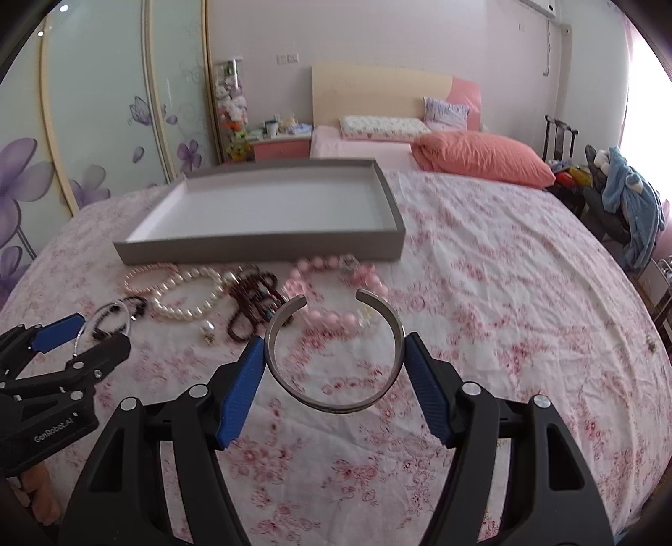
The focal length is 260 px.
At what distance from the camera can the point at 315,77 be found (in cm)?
163.5

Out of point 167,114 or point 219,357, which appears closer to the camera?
point 219,357

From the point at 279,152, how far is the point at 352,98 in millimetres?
747

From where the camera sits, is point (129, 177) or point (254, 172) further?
point (129, 177)

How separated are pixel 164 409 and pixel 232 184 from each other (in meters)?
0.390

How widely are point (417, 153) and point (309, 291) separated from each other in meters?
1.447

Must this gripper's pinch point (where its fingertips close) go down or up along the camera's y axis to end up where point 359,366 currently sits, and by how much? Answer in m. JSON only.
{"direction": "down", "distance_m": 0.026}

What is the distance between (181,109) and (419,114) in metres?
1.872

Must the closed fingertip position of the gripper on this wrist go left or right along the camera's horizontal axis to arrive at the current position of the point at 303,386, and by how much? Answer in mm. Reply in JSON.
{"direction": "left", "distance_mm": 21}

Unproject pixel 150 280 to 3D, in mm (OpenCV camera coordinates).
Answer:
(-198, 8, 226)

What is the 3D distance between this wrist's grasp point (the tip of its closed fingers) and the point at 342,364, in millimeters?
45

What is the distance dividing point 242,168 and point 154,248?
214 millimetres

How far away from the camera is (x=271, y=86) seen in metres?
1.710

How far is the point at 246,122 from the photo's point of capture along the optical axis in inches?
71.55

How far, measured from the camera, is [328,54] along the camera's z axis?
5.075ft

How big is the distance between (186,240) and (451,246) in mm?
273

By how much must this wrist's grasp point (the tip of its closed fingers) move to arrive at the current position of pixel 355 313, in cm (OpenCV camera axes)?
(1.5, -0.5, 6.8)

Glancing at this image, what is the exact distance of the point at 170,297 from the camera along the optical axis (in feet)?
0.686

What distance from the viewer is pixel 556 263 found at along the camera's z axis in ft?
0.795

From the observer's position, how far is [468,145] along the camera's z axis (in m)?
0.980

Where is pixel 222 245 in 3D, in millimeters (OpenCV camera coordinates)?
(-105, -26, 226)

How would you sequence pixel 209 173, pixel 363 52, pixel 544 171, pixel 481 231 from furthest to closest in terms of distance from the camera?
pixel 363 52 > pixel 544 171 > pixel 209 173 > pixel 481 231

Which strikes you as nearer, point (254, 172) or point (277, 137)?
point (254, 172)

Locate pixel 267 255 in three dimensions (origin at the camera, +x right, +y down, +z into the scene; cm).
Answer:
(-6.3, -1.6, 23.6)

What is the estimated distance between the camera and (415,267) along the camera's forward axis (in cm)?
23.7

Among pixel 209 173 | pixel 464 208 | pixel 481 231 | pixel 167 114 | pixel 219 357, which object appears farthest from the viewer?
pixel 167 114

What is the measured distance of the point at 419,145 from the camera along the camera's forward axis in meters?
1.331
